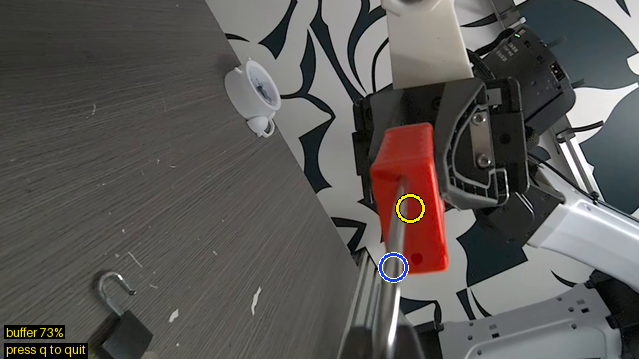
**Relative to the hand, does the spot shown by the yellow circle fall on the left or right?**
right

